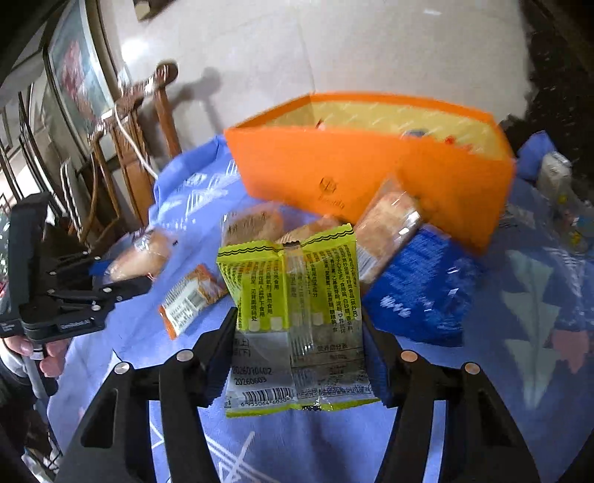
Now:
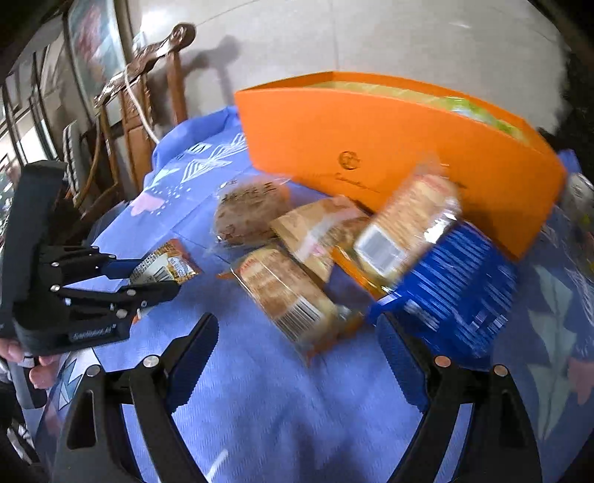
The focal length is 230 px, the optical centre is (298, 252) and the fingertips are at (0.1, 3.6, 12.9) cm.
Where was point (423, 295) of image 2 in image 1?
[395, 291]
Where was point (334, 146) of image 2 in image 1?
[314, 174]
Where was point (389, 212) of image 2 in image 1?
[362, 228]
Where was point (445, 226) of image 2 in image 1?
[407, 234]
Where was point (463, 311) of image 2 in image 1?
[430, 300]
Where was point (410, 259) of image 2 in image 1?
[381, 264]
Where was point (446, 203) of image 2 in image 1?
[406, 215]
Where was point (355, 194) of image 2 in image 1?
[337, 211]
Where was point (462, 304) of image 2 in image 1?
[429, 295]
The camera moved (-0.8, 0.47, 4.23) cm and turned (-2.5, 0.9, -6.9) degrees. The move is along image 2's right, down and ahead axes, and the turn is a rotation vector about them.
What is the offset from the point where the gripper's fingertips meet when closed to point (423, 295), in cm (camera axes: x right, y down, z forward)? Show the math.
In image 1: (395, 291)
Lens distortion: too large to triangulate
Depth by eye ≈ 12.5 cm
Right of the camera ≈ 7.8 cm
Down from the camera ≈ 2.6 cm
From the fingertips = (right, down, depth) - fingertips = (7.8, 2.6, 12.5) - (0.1, 3.6, 12.9) = (7.7, -1.0, -0.4) cm
Between the fingers? no
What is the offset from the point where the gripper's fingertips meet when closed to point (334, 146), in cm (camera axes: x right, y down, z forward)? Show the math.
In image 1: (314, 174)
Lens distortion: too large to triangulate
Depth by eye ≈ 19.0 cm
Right of the camera ≈ 3.3 cm
Down from the camera ≈ -9.6 cm
From the fingertips = (right, down, depth) - fingertips = (3.3, -9.6, 19.0) - (0.1, 3.6, 12.9) = (3.2, -13.2, 6.1) cm
Between the fingers? no
